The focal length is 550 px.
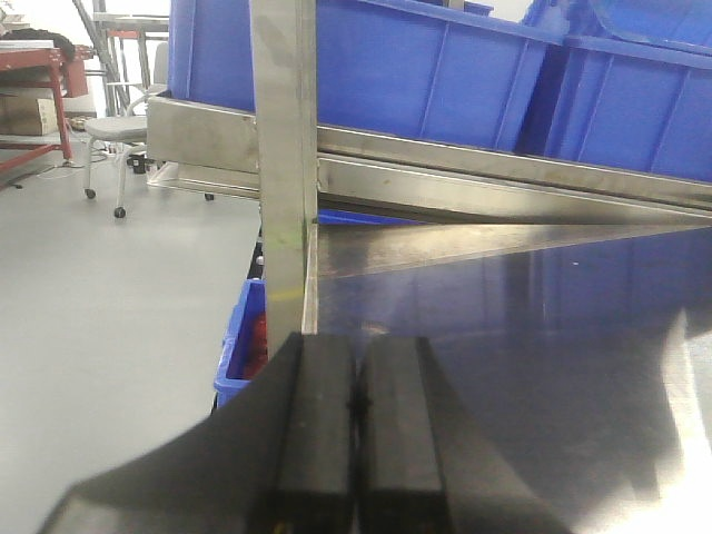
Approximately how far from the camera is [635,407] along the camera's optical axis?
341 millimetres

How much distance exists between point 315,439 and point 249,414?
0.01m

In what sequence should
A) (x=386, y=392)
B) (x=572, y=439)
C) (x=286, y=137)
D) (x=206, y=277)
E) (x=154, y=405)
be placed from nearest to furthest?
(x=386, y=392) → (x=572, y=439) → (x=286, y=137) → (x=154, y=405) → (x=206, y=277)

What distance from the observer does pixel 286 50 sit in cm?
55.4

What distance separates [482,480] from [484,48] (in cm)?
67.3

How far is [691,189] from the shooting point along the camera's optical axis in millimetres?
717

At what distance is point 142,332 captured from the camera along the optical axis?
1934 mm

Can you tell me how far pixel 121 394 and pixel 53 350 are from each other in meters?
0.35

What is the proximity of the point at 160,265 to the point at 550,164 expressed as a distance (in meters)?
2.03

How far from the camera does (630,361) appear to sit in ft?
1.27

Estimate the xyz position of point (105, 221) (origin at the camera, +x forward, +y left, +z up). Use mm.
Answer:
(2859, 1227, 106)

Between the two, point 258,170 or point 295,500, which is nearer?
point 295,500

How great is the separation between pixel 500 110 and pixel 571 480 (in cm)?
51.3

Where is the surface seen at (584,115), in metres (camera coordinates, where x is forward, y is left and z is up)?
(0.687, -0.300, 0.158)

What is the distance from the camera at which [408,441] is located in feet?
0.26

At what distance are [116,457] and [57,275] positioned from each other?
3.666 ft

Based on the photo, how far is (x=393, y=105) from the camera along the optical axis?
68.7 cm

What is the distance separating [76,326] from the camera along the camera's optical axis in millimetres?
1958

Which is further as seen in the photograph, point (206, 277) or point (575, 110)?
point (206, 277)

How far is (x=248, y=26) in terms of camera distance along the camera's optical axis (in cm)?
62.7

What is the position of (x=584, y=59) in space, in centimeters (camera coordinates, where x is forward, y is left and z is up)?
(66.3, -28.9, 21.9)

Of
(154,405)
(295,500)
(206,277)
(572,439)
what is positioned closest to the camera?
(295,500)

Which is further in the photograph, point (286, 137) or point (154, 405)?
point (154, 405)
